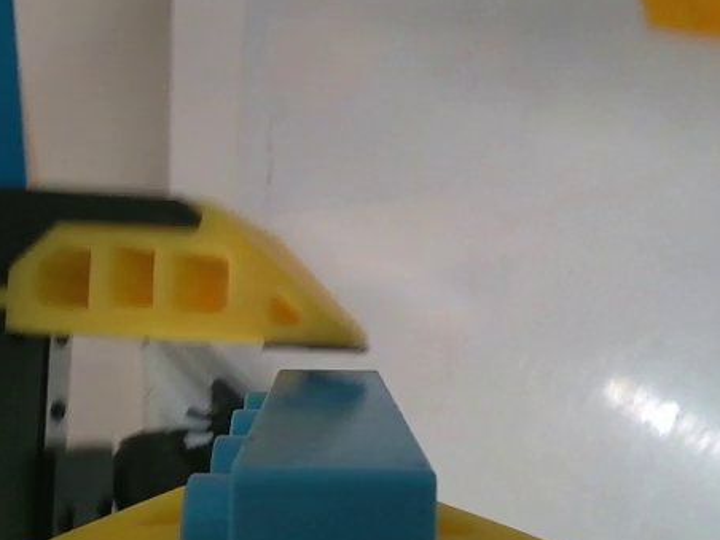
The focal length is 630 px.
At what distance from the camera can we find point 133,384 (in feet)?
2.60

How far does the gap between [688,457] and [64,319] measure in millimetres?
246

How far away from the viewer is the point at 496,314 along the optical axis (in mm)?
328

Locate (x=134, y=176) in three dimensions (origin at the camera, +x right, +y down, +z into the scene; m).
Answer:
(-0.256, -0.107, 0.694)

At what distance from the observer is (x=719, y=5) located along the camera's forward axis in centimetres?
19.8

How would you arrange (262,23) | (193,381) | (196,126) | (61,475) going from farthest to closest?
(193,381), (196,126), (262,23), (61,475)

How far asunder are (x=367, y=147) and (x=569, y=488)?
0.731 ft

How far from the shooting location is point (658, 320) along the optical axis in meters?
0.26

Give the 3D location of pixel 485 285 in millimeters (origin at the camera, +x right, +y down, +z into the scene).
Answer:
(64, 9, 332)

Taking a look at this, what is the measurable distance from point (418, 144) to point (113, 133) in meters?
0.43

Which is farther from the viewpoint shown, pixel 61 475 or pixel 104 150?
pixel 104 150

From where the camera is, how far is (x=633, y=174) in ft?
0.87

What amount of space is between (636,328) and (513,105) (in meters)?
0.12

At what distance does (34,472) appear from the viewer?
0.14m

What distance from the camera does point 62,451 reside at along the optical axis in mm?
142

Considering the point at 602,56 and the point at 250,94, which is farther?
the point at 250,94

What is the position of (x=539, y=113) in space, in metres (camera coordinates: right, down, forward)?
(0.081, -0.071, 0.296)

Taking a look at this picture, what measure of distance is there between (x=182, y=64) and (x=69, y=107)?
0.14 meters

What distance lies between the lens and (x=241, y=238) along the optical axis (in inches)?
4.70

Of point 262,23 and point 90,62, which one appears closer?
point 262,23

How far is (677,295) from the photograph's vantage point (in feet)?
0.84

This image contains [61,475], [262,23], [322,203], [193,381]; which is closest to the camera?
[61,475]

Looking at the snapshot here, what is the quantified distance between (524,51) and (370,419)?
10.24 inches
